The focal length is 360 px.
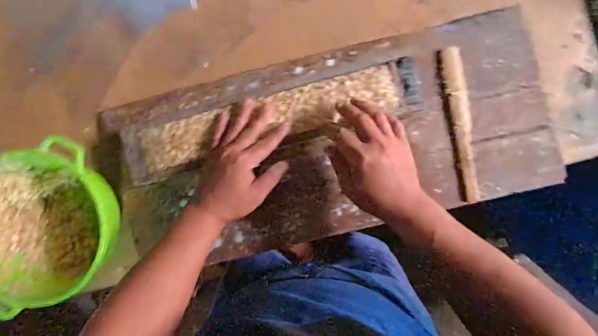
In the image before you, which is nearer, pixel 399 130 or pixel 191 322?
pixel 191 322

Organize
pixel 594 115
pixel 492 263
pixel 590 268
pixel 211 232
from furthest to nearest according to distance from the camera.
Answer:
pixel 590 268
pixel 594 115
pixel 211 232
pixel 492 263

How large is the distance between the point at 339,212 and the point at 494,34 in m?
0.35

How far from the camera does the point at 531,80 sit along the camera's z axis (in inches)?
20.93

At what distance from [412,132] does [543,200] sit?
0.48 metres

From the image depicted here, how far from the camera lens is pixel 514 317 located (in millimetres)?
364

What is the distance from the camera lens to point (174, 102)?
53.6 centimetres

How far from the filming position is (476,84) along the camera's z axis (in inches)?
21.82

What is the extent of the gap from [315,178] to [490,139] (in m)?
0.27

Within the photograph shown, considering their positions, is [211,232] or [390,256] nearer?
[211,232]

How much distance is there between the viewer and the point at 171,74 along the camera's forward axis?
56.3 cm

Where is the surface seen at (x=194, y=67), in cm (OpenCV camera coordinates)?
(-16.7, -16.1, 57.1)

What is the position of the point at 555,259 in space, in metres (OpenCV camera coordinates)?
(0.559, 0.201, 0.804)

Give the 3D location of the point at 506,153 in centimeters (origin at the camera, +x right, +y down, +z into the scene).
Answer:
(30.5, -2.2, 54.3)

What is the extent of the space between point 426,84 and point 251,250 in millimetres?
362

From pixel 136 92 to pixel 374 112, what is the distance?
36.3cm

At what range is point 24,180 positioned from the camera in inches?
20.47

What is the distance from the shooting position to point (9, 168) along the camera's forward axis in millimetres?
495

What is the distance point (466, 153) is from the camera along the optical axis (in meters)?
0.53

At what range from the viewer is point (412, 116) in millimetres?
540

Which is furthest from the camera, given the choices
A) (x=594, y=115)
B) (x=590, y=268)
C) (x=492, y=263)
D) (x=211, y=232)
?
(x=590, y=268)

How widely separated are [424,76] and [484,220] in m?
0.54

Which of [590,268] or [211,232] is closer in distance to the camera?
[211,232]
